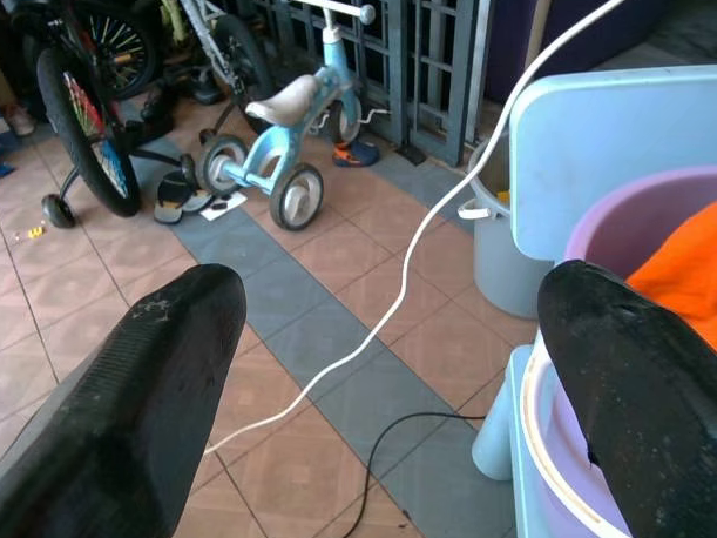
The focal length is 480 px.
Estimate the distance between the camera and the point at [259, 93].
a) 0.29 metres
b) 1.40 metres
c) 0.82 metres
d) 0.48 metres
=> b
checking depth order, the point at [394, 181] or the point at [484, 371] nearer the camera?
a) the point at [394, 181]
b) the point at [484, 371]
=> b
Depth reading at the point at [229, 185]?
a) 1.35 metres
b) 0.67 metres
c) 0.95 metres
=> a
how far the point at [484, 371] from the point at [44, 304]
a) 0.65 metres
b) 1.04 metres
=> b
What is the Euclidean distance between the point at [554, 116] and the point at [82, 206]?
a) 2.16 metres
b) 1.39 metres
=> b
